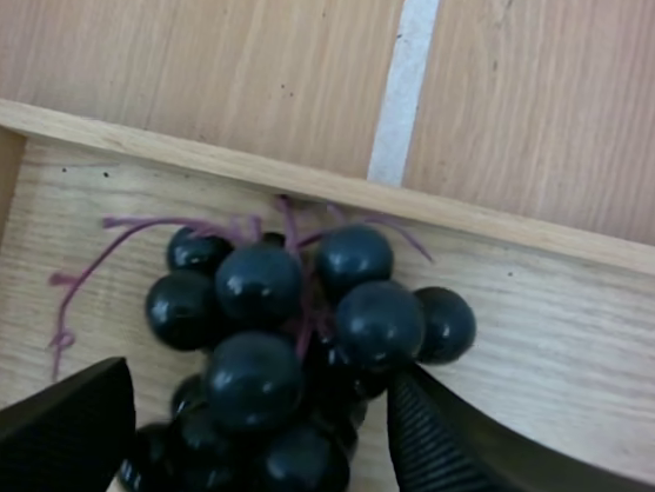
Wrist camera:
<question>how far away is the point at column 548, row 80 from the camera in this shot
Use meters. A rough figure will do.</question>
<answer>Somewhere near 0.16m.</answer>
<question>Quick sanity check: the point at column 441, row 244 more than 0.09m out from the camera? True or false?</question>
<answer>true</answer>
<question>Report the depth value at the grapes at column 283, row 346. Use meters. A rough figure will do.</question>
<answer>Roughly 0.09m from the viewpoint.</answer>
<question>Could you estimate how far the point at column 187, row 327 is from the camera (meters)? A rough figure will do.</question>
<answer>Approximately 0.10m.</answer>
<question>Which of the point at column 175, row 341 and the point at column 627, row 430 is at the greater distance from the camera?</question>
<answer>The point at column 627, row 430, by depth.</answer>
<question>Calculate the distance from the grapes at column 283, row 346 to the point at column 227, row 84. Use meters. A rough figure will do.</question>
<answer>About 0.11m apart.</answer>
